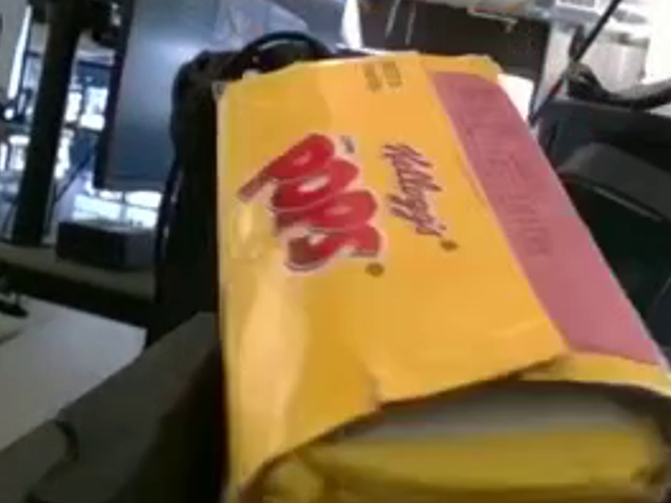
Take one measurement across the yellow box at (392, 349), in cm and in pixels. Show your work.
True size ≈ 4.2 cm
Opposite edges: (225, 349), (656, 349)
Apparent size = 656 − 225 = 431 px
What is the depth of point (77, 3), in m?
1.265
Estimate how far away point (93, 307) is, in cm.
115.4
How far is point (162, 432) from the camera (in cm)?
7.4
